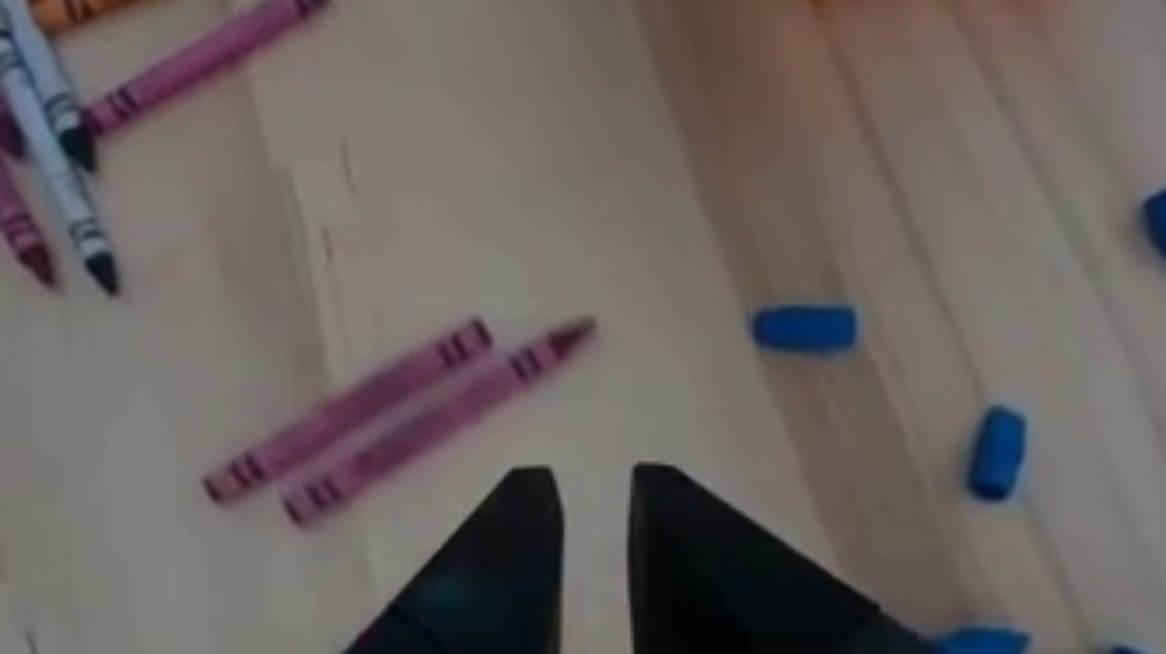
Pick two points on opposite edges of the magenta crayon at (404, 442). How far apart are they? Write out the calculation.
Actual span: about 9.2 cm
Endpoints: (292, 513), (592, 325)
Apparent span = sqrt((592 - 292)^2 + (513 - 325)^2) = 354 px
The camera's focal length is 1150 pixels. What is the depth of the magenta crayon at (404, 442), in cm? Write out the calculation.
Depth = focal length * actual span / apparent span = 1150 * 9.2 / 354 = 29.9 cm
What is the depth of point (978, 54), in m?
0.319
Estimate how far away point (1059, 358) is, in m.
0.291
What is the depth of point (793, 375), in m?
0.294
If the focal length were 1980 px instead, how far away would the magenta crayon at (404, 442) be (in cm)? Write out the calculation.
Depth = focal length * actual span / apparent span = 1980 * 9.2 / 354 = 51.5 cm
